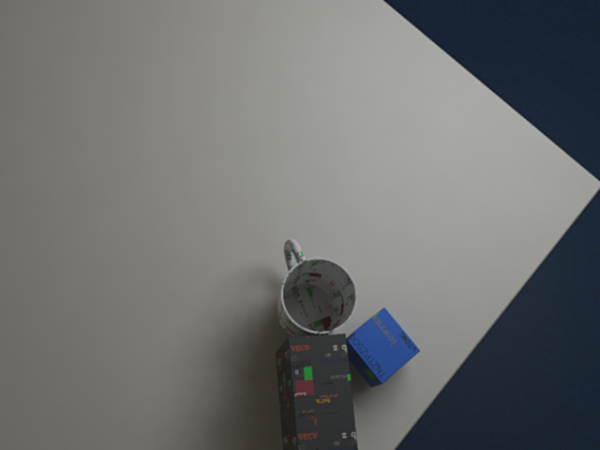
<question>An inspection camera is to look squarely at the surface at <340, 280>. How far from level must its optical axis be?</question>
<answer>Approximately 3 deg</answer>
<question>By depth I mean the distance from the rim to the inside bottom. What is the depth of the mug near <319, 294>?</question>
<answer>Approximately 94 millimetres</answer>
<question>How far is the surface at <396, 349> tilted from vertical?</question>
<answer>Approximately 90 deg</answer>
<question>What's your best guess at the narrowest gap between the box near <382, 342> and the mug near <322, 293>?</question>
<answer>Approximately 15 millimetres</answer>
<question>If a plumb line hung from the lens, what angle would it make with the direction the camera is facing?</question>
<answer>Approximately 18 deg</answer>
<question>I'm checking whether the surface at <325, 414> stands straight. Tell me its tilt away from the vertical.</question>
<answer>Approximately 90 deg</answer>
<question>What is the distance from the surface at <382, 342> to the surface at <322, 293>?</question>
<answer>Approximately 94 millimetres</answer>
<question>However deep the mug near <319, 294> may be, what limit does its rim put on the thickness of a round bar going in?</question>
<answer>Approximately 74 millimetres</answer>
